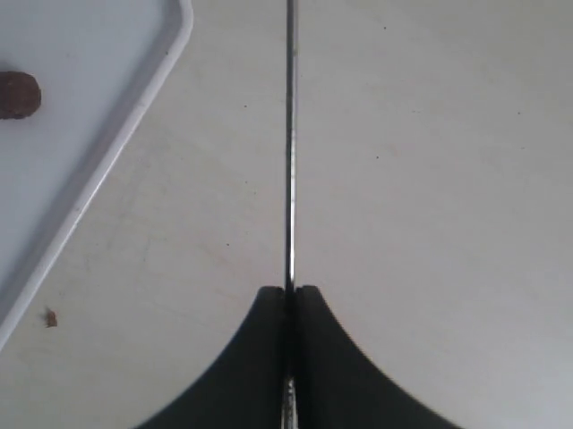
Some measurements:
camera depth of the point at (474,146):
11.4 in
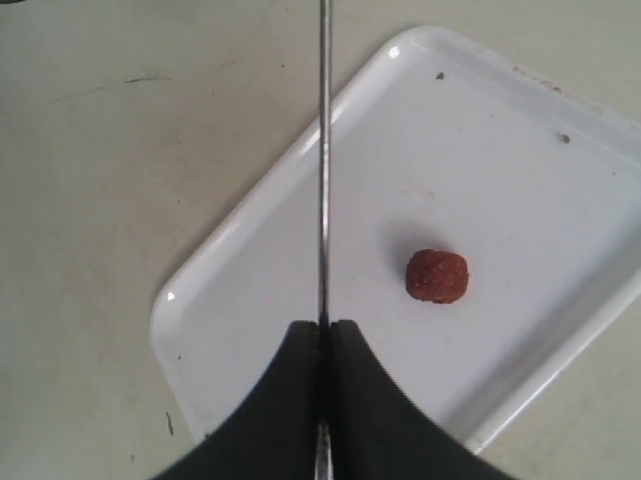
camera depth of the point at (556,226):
8.8 in
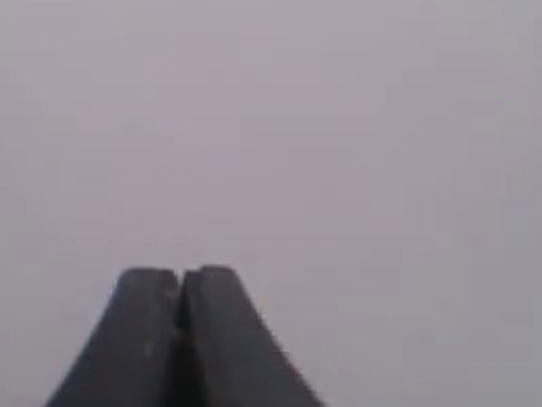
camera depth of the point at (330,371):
19.4 in
